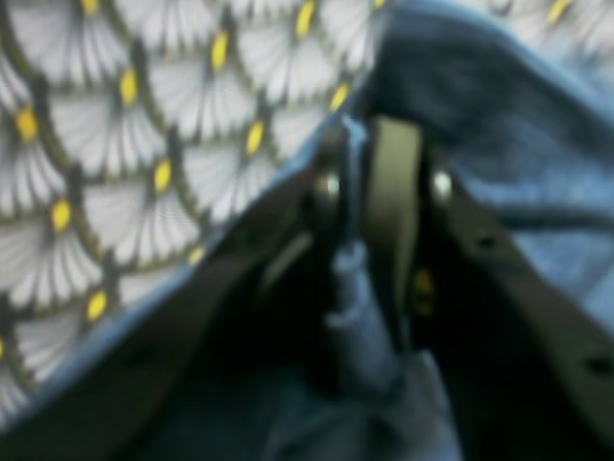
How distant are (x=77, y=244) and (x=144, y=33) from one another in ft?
0.204

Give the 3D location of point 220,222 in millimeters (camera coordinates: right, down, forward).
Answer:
(-24, -3, 158)

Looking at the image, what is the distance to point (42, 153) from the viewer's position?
6.04 inches

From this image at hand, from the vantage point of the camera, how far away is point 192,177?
0.157 meters

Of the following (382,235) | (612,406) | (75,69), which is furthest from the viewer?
(75,69)

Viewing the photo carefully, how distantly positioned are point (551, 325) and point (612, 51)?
144 mm

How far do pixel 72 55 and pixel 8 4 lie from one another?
0.070 ft

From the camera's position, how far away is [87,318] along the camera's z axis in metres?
0.157

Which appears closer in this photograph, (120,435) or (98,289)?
(120,435)

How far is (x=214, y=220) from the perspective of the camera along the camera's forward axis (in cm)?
15.8

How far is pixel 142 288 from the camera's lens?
158 mm

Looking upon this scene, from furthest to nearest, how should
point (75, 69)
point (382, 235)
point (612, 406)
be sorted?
point (75, 69), point (382, 235), point (612, 406)

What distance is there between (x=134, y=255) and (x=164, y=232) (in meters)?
0.010

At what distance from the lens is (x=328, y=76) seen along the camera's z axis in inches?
6.25

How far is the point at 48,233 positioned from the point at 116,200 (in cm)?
2.0

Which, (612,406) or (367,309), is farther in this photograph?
(367,309)

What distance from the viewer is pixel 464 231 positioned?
3.47 inches

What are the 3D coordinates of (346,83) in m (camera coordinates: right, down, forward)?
(0.012, -0.045, 0.159)

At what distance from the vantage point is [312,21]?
15.8 centimetres

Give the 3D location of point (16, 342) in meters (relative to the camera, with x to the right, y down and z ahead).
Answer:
(-0.078, 0.030, 0.156)

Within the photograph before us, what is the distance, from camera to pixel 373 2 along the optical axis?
159mm

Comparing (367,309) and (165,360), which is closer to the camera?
(165,360)

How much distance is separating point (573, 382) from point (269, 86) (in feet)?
0.404
